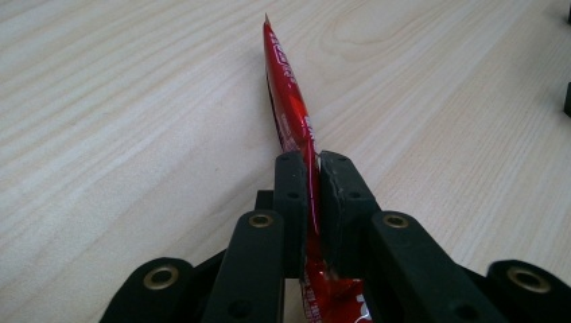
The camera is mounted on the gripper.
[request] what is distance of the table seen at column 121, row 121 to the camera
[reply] 12.8 centimeters
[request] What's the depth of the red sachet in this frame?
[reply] 11.3 centimeters
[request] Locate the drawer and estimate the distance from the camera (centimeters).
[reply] No drawer in view, so I can't say.
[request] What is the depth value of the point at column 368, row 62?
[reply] 16.7 centimeters
